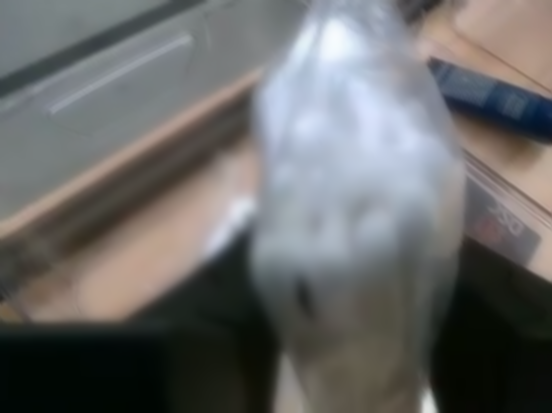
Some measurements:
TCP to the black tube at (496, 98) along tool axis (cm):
21.9
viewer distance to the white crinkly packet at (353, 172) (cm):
6.8
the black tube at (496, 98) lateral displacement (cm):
right 11.9
